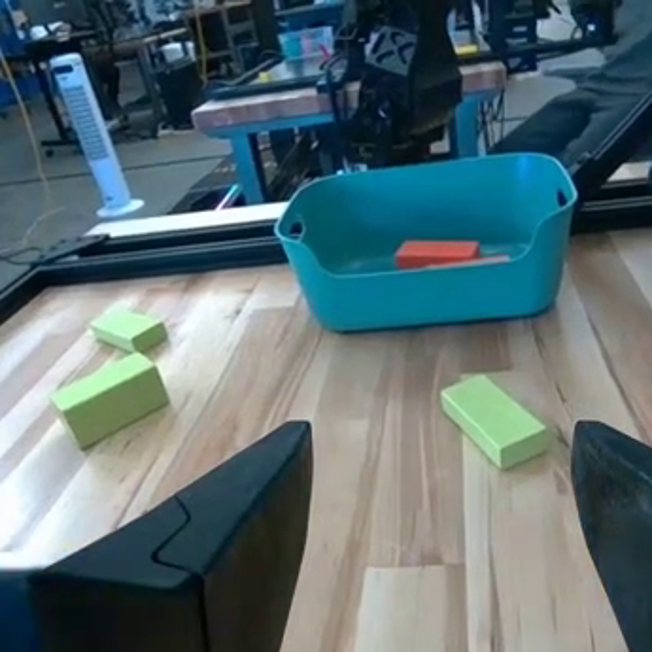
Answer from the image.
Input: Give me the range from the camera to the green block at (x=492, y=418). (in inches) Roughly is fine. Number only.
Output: 13
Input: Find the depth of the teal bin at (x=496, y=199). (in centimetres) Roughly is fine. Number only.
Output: 50
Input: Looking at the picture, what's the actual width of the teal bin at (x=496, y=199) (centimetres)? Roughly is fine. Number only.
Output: 18
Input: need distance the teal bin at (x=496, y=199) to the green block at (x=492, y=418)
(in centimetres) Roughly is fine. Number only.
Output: 24
